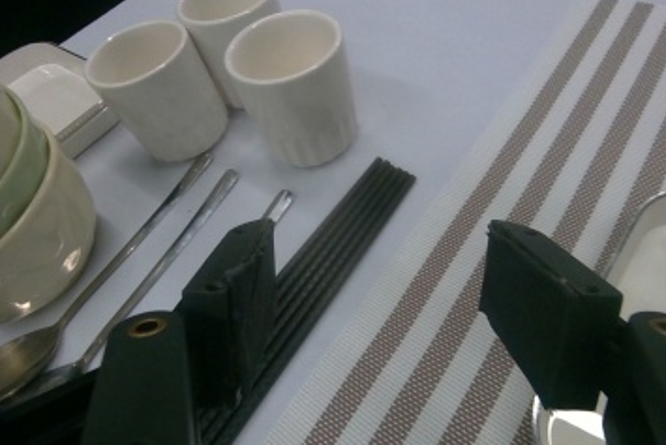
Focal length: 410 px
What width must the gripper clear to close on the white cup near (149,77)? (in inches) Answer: About 2.2 in.
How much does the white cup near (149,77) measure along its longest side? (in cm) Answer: around 8.7 cm
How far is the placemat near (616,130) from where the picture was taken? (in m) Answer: I'd estimate 0.231 m.
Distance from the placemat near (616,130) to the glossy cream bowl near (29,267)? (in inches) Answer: roughly 12.5 in
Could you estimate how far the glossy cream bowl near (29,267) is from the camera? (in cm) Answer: Maybe 19.3 cm.
